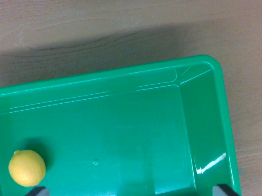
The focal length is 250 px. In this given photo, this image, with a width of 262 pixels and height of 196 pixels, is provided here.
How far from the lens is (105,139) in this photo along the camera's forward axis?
45.2 centimetres

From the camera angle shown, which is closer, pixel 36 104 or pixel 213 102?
pixel 213 102

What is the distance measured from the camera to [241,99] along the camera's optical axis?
45.7 cm

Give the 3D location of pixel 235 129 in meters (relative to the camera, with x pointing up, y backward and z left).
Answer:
(-0.052, -0.459, -0.187)

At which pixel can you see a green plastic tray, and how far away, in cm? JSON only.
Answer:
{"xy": [205, 69], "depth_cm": 33.6}

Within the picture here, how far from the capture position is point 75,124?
1.476 feet

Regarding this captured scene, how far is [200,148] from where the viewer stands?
0.411 meters

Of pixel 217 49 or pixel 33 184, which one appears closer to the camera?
pixel 33 184

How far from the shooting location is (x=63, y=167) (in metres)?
0.453

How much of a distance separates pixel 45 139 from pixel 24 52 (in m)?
0.159

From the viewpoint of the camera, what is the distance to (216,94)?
0.324 metres

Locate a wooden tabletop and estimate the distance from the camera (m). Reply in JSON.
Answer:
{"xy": [82, 24], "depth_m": 0.444}

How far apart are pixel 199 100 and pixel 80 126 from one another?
0.212 metres

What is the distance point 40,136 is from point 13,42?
172mm

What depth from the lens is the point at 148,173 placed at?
0.456m

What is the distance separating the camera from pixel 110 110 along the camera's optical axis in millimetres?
450

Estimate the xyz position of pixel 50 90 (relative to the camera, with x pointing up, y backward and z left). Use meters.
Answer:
(0.014, -0.347, 0.113)

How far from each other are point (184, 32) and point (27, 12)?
27.9 centimetres

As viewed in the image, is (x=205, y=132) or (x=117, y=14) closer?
(x=205, y=132)
